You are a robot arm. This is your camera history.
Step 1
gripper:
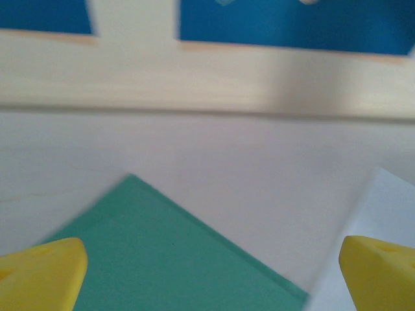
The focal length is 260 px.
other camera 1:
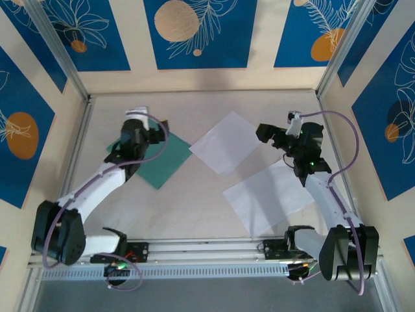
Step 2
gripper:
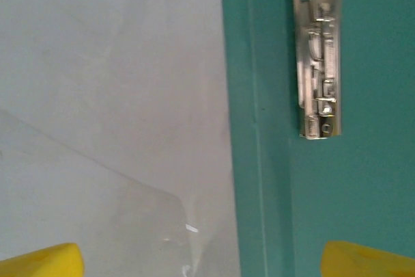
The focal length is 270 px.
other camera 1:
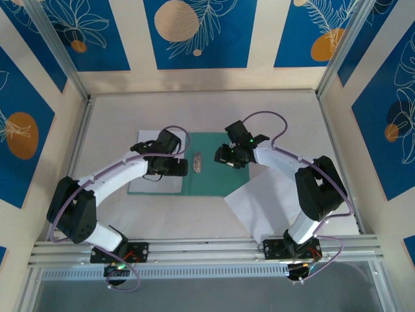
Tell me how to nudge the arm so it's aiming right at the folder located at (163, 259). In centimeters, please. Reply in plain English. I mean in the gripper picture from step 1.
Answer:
The horizontal and vertical correction to target the folder located at (163, 259) is 5.5 cm left and 16.8 cm down.
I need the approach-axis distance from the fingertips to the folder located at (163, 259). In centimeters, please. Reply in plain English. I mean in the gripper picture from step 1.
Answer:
The approach depth from the fingertips to the folder located at (163, 259) is about 14.5 cm.
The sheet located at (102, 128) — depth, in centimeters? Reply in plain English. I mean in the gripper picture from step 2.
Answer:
Seen from the camera, the sheet located at (102, 128) lies at a depth of 16.4 cm.
